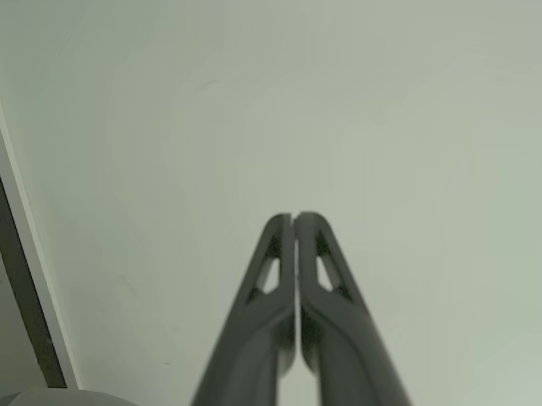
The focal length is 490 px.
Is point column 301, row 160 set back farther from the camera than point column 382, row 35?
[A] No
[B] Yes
B

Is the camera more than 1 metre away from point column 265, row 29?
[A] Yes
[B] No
B

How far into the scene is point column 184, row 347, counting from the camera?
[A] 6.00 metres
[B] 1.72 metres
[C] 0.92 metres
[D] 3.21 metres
C

